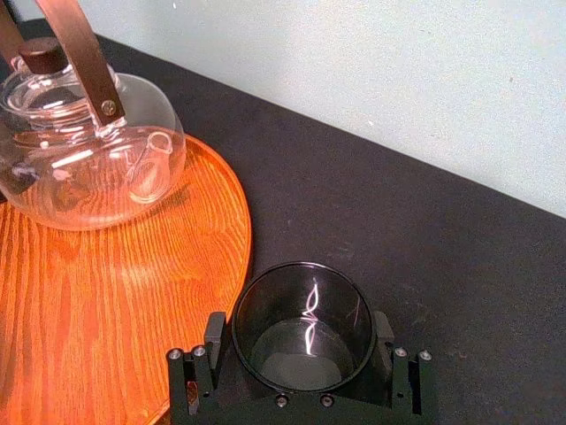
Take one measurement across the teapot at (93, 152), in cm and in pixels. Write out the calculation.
Physical size ≈ 13.4 cm
Edge pixels: (93, 33), (93, 228)
Size in the image = 228 - 33 = 195 px
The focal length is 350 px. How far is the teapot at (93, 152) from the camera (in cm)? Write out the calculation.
Depth = focal length × physical size / size in the image = 350 × 13.4 / 195 = 24.1 cm
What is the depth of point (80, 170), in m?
0.23
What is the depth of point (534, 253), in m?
0.25
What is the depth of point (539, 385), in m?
0.19
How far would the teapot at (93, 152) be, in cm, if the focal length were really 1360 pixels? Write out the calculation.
Depth = focal length × physical size / size in the image = 1360 × 13.4 / 195 = 93.5 cm
